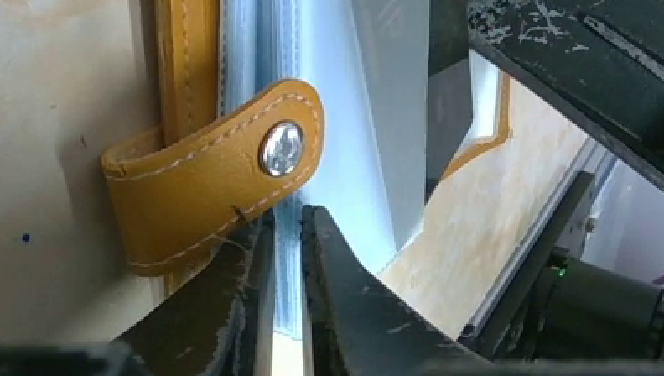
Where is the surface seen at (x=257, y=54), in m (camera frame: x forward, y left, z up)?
(0.126, 0.013, 0.024)

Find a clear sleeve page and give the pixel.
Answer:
(317, 27)

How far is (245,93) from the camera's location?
0.127m

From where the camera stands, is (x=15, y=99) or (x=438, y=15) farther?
(x=438, y=15)

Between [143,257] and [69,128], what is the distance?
0.081ft

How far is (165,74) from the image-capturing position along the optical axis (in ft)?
0.385

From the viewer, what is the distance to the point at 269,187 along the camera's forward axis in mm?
126

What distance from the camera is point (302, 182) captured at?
5.18 inches

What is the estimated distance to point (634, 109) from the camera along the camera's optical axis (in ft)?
0.659

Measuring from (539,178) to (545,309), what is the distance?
7.0cm

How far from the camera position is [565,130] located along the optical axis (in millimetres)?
414

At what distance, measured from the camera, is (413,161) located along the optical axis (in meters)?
0.181

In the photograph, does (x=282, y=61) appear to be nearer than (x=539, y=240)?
Yes

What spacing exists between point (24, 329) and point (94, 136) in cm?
3.2

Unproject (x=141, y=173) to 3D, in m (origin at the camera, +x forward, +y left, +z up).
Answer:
(0.110, 0.029, 0.002)

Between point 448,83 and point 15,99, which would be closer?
point 15,99

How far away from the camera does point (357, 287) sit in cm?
10.4

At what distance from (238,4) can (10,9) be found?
39mm
